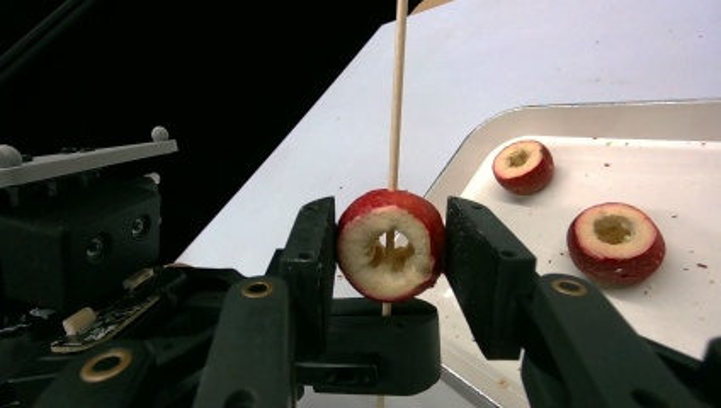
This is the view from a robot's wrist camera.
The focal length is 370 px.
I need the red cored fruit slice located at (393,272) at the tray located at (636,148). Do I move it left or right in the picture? Right
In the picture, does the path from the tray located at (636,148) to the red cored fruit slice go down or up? Down
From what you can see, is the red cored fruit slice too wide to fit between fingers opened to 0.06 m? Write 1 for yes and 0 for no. 0
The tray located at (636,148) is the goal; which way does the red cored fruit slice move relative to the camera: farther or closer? Farther
